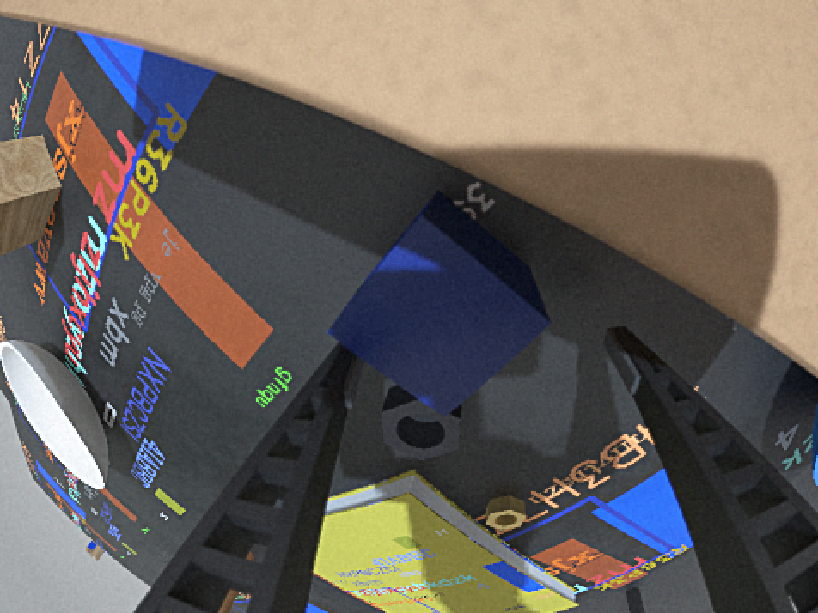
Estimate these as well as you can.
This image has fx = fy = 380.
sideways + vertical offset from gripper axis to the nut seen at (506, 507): Right: 1.6 centimetres / down: 9.5 centimetres
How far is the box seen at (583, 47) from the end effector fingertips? 8.2 centimetres
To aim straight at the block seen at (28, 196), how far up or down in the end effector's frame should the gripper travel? Up: 4.4 centimetres
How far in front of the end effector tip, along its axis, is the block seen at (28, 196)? 2.1 centimetres
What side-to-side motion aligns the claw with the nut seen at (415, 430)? Left: 2.2 centimetres
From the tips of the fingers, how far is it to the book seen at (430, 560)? 14.2 centimetres
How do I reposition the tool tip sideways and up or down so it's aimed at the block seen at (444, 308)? Left: 1.2 centimetres / up: 1.7 centimetres
